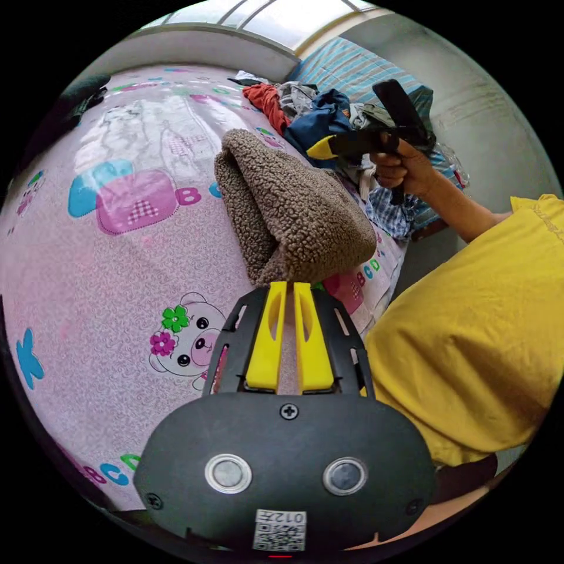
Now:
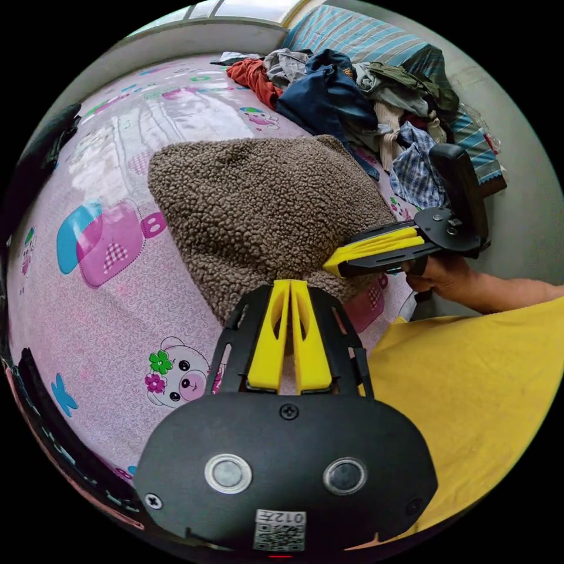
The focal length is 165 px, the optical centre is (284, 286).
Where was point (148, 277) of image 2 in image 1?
[178, 236]
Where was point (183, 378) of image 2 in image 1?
[198, 338]
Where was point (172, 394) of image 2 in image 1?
[181, 357]
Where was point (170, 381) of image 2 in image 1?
[182, 341]
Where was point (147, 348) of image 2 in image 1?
[164, 301]
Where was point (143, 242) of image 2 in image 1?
[176, 206]
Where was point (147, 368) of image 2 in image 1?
[157, 325]
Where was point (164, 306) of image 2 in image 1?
[191, 264]
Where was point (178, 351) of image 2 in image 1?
[199, 308]
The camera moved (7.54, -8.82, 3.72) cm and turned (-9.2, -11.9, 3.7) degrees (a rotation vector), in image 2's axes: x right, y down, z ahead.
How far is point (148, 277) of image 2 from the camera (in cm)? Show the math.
Same point in image 1: (178, 236)
Lens distortion: too large to triangulate
Depth by eye: about 18.9 cm
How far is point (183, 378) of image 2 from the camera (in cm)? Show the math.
Same point in image 1: (198, 338)
Lens distortion: too large to triangulate
Depth by eye: about 18.3 cm
